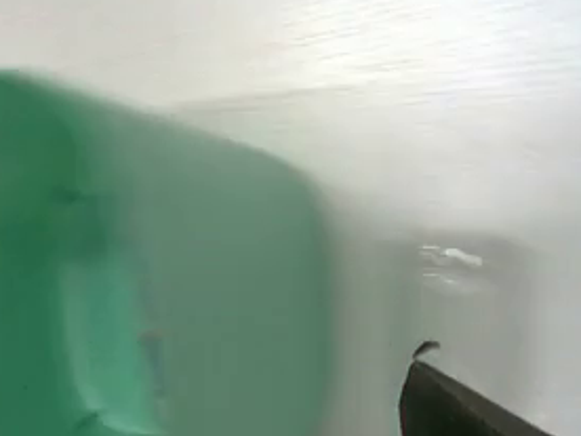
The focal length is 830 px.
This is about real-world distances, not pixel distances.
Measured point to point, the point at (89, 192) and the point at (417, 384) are 41.1 cm apart.
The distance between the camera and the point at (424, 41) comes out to 46.8 cm.
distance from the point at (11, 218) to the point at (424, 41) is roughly 25.8 cm
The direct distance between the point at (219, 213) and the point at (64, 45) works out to 27.0 cm.
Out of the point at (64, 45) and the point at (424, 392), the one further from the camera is the point at (64, 45).
